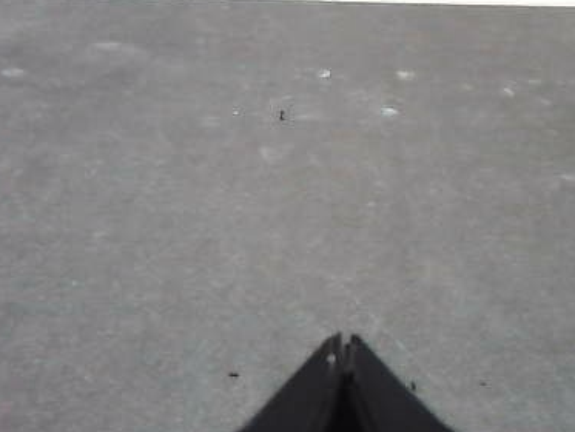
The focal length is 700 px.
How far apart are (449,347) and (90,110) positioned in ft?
1.026

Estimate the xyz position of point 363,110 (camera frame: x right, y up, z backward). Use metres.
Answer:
(0.054, 0.075, -0.494)

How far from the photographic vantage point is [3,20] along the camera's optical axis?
657 millimetres

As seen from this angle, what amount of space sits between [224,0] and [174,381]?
0.512m

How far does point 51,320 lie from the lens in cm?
31.4

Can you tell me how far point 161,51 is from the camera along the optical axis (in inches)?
23.20

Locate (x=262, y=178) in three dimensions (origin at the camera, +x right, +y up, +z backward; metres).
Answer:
(-0.014, 0.022, -0.415)

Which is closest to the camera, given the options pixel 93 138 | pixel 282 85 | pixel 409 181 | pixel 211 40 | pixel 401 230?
pixel 401 230

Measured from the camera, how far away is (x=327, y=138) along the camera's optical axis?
457mm

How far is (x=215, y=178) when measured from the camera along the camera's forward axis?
16.36 inches

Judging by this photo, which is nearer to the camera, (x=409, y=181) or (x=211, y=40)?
(x=409, y=181)

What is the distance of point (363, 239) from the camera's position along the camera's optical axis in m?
0.360

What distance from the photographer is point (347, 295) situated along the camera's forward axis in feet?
1.060

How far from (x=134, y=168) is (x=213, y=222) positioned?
3.07 inches

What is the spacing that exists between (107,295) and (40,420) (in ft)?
0.234

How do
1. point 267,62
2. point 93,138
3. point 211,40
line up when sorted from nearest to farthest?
point 93,138 < point 267,62 < point 211,40

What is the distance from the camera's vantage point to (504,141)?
45.0 cm

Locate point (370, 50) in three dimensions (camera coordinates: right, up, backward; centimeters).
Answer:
(7.1, 14.1, -59.3)

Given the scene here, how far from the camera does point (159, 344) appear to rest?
0.300 metres

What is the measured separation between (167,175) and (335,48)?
9.52 inches

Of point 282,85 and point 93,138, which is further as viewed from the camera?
point 282,85

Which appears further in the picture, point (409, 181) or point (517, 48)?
point (517, 48)

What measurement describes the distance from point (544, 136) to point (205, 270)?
253 millimetres
